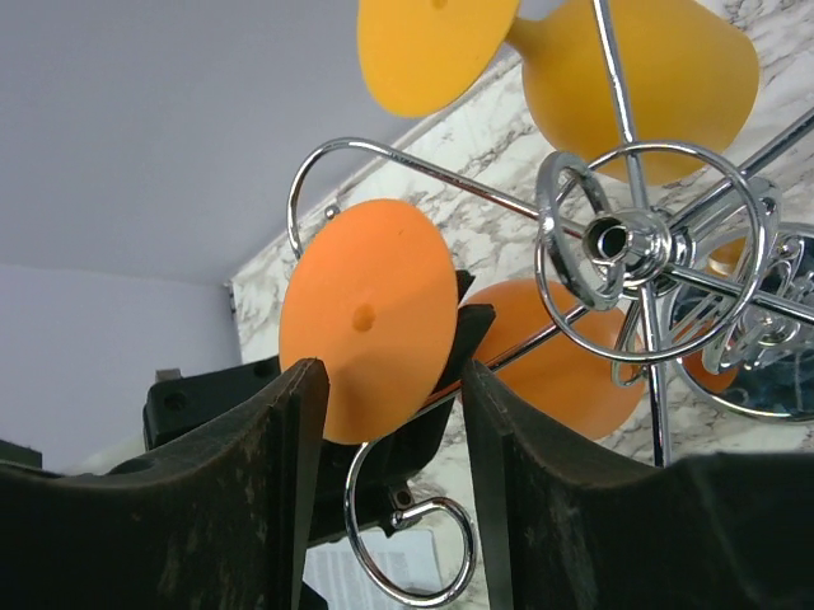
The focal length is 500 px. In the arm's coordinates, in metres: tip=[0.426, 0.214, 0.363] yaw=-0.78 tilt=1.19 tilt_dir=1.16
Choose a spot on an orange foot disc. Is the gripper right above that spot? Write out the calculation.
Orange foot disc: at (372, 298)
Going straight down, the gripper lands at: (391, 373)
Gap right in the image ~ -0.003 m
Gap up in the image ~ 0.023 m
Image right, in the arm's axes = (cos(yaw), sin(yaw)) = (cos(-0.78), sin(-0.78)) = (0.711, -0.703)
Image up, in the arm's axes = (-sin(yaw), cos(yaw)) = (0.703, 0.711)
Move = gap right * image right + gap up * image up = -0.003 * (0.711, -0.703) + 0.023 * (0.703, 0.711) = (0.014, 0.018) m
New position = tip + move = (0.426, 0.214) + (0.014, 0.018) = (0.440, 0.232) m
Distance to move = sqrt(0.014**2 + 0.018**2) = 0.023 m
Lined up (within 0.02 m)? 0.023 >= 0.02, so no
